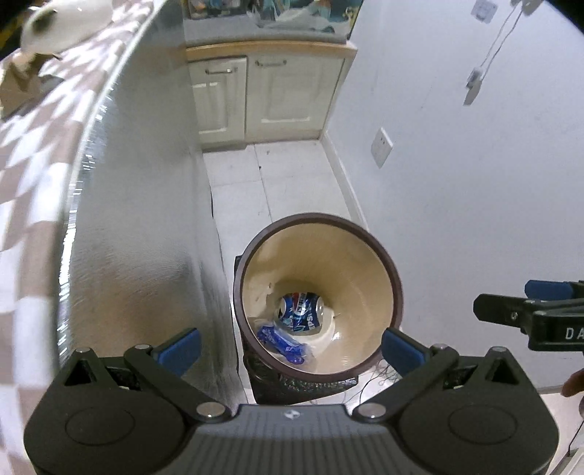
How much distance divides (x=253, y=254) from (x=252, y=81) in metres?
0.745

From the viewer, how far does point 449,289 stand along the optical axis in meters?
0.597

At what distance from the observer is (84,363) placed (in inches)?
2.79

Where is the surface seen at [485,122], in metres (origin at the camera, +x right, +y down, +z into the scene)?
(0.381, -0.282, 0.377)

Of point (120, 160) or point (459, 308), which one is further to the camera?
point (459, 308)

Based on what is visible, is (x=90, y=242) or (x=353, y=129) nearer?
(x=90, y=242)

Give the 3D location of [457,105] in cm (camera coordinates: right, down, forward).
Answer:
(35.7, -34.7, 42.7)

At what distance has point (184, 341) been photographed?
0.116 meters

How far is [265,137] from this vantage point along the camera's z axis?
42.45 inches

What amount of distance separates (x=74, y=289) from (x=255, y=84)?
951mm

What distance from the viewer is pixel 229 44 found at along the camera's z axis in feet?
1.998

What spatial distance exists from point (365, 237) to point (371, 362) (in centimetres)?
19.0

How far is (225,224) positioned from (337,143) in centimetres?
56.5

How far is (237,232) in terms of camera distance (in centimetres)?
95.3

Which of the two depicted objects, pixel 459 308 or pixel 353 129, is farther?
pixel 353 129

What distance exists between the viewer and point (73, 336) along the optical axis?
9.4 centimetres

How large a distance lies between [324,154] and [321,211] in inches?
12.20

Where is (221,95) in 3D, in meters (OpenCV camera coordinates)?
(-0.249, -0.601, 0.799)

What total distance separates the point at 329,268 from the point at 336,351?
166 mm

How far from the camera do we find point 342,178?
1.046 meters

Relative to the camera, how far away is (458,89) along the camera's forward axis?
0.406 m

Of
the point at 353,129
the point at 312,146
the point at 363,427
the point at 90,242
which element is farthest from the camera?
the point at 312,146

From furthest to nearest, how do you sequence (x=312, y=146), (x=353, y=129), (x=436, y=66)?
(x=312, y=146), (x=353, y=129), (x=436, y=66)
